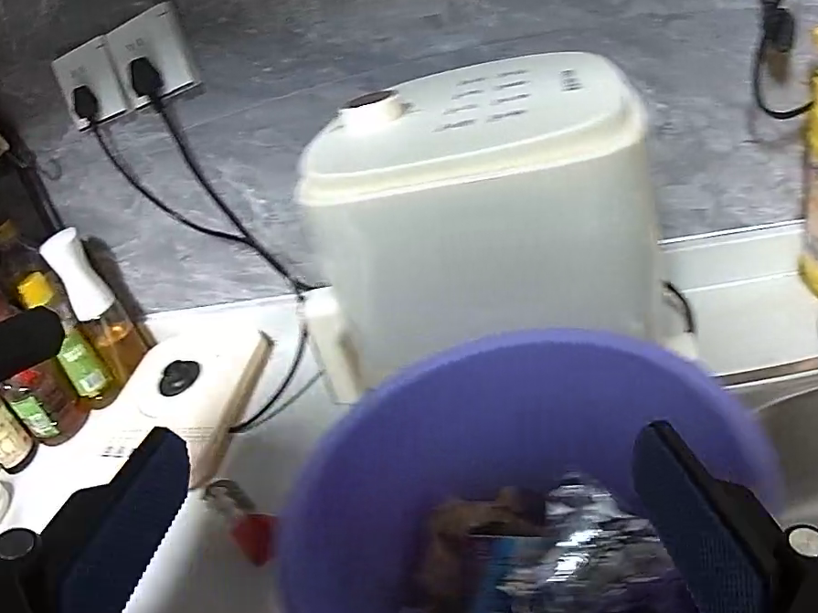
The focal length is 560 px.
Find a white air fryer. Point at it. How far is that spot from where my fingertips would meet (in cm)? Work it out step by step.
Where the fingertips would meet: at (412, 421), depth ≈ 12.9 cm
White air fryer: at (486, 198), depth ≈ 25.2 cm
Ahead = object depth - fingertip depth = 25.2 - 12.9 = 12.3 cm
Right of the fingertips ≈ 3.5 cm
Down from the fingertips ≈ -6.7 cm
Distance = sqrt(ahead^2 + right^2 + down^2) = sqrt(12.3^2 + 3.5^2 + (-6.7)^2) = 14.4 cm
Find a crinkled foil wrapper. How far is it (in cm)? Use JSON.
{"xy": [602, 565], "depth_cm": 19.7}
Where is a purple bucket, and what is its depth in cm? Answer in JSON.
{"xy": [516, 408], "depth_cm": 27.8}
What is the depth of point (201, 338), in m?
0.63
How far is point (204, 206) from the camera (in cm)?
56.6
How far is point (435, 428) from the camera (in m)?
0.28
